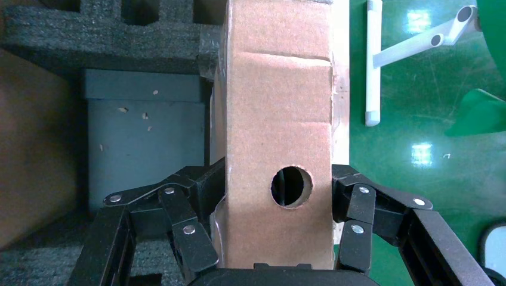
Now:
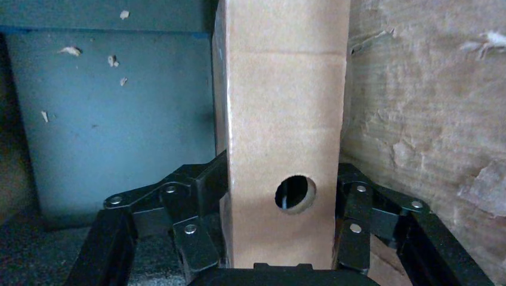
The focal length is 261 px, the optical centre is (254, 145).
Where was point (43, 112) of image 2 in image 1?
[101, 145]
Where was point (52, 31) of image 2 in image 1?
[114, 99]
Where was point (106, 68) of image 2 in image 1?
[140, 120]
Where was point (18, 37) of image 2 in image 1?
[93, 102]
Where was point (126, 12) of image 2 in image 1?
[156, 91]
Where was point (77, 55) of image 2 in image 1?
[125, 112]
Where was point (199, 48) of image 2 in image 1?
[198, 110]
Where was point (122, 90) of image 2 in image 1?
[148, 133]
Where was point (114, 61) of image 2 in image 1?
[146, 116]
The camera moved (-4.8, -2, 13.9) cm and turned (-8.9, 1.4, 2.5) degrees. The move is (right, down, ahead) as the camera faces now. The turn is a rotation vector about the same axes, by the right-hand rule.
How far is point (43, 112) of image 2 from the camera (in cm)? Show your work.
Same point in image 1: (101, 145)
Lens distortion: small
Corrected for the turn = (101, 145) rotated by (8.9, -1.4, -2.5) degrees = (90, 111)
Shift in x = 90 − 43 = 47 px
Pixels from centre = 90 − 254 = -164 px
Depth = (focal length × move right − pixels from centre × move ahead) ÷ shift = (261 × (-4.8) − (-164) × 13.9) ÷ 47 = (-1252.8 − (-2279.6)) ÷ 47 = 1026.8 ÷ 47 = 21.8 cm
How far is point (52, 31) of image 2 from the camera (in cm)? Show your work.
Same point in image 1: (114, 99)
Lens distortion: small
Corrected for the turn = (114, 99) rotated by (8.9, -1.4, -2.5) degrees = (97, 61)
Shift in x = 97 − 52 = 45 px
Pixels from centre = 97 − 254 = -157 px
Depth = (focal length × move right − pixels from centre × move ahead) ÷ shift = (261 × (-4.8) − (-157) × 13.9) ÷ 45 = (-1252.8 − (-2182.3)) ÷ 45 = 929.5 ÷ 45 = 20.7 cm
